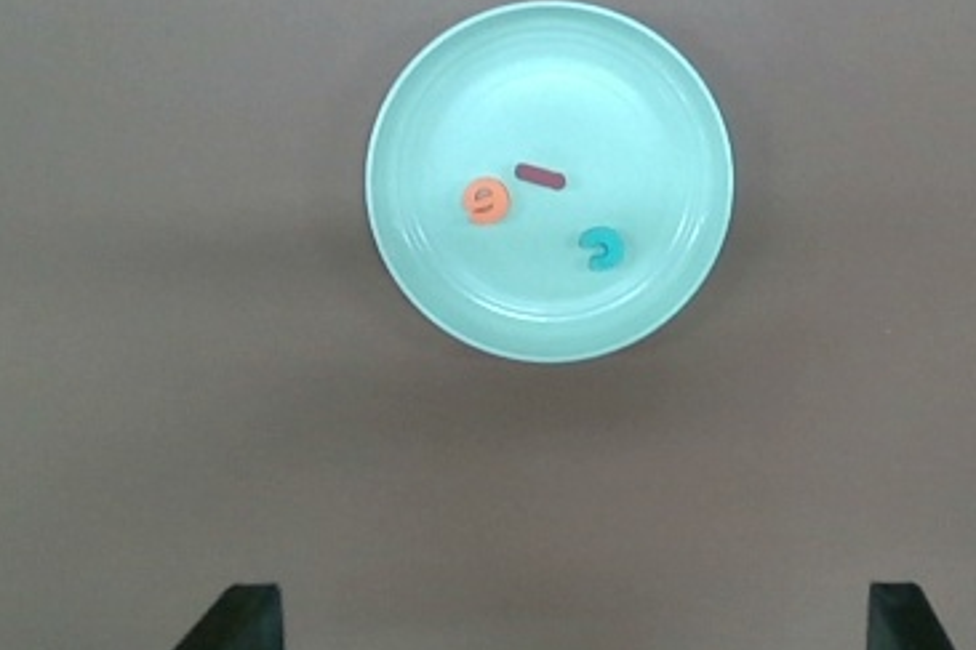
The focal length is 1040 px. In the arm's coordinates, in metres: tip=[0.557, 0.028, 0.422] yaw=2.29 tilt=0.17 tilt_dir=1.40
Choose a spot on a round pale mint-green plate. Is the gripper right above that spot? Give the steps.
Round pale mint-green plate: at (572, 89)
Where the gripper would land: (539, 166)
Gap right in the picture ≈ 0.019 m
Gap up in the picture ≈ 0.042 m
Picture right, in the arm's axes = (cos(yaw), sin(yaw)) = (cos(2.29), sin(2.29)) = (-0.659, 0.752)
Picture up, in the arm's axes = (-sin(yaw), cos(yaw)) = (-0.752, -0.659)
Move = gap right · picture right + gap up · picture up = 0.019 · (-0.659, 0.752) + 0.042 · (-0.752, -0.659) = (-0.044, -0.013) m
New position = tip + move = (0.557, 0.028) + (-0.044, -0.013) = (0.513, 0.015) m
Distance to move = √((-0.044)² + (-0.013)²) = 0.046 m
Lined up (within 0.02 m)? 0.046 ≥ 0.02, so no
